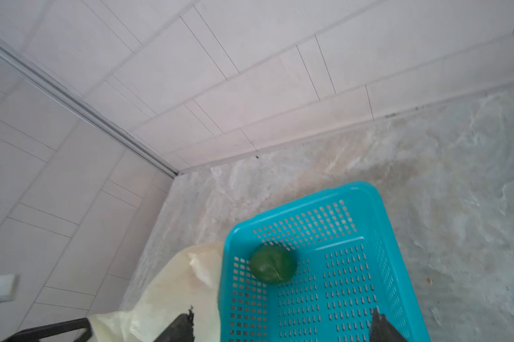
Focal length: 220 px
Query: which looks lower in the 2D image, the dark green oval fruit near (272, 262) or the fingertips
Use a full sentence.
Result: In the 2D image, the fingertips appear lower than the dark green oval fruit near (272, 262).
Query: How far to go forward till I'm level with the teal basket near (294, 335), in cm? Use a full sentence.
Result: The gripper's remaining advance to be level with the teal basket near (294, 335) is 16.2 centimeters.
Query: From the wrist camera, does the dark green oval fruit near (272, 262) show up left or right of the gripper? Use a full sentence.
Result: Relative to the gripper, the dark green oval fruit near (272, 262) is on the left.
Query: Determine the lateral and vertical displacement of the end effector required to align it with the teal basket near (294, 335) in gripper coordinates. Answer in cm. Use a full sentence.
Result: The in-plane displacement from the gripper axis to the teal basket near (294, 335) amounts to 1.6 centimeters right and 26.4 centimeters down.
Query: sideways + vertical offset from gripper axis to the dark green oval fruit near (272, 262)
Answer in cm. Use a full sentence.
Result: In the gripper's own frame, pointing the fingers straight at the dark green oval fruit near (272, 262) calls for a shift of 2.1 centimeters left and 17.5 centimeters down.
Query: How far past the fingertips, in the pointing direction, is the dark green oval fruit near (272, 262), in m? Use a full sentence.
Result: In the gripper's forward direction, the gap from the tips to the dark green oval fruit near (272, 262) measures 0.220 meters.
